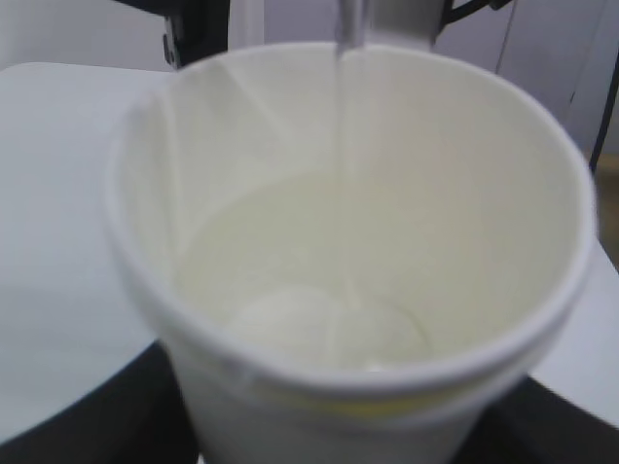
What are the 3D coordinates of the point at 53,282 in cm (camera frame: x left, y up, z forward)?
(13.3, -2.6, 25.2)

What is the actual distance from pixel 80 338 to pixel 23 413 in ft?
0.129

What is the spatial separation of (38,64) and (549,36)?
74.0cm

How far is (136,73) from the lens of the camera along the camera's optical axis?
0.520 metres

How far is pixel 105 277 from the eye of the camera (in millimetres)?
256

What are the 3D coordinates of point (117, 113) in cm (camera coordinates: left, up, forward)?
(17.3, 10.7, 43.1)

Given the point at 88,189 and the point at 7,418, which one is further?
the point at 88,189

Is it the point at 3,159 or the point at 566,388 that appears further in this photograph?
the point at 3,159

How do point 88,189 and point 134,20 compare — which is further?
point 134,20

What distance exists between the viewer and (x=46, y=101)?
1.456 feet

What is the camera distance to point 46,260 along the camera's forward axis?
0.872ft

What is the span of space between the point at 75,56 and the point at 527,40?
669mm

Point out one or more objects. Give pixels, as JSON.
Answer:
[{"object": "off-white paper cup", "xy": [368, 242]}, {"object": "thin stream", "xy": [341, 125]}]

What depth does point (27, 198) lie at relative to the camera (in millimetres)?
314

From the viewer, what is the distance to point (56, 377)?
206 mm

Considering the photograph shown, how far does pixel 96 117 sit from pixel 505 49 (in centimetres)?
65.1

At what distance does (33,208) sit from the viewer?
1.001 ft

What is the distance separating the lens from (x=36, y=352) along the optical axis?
21.6cm
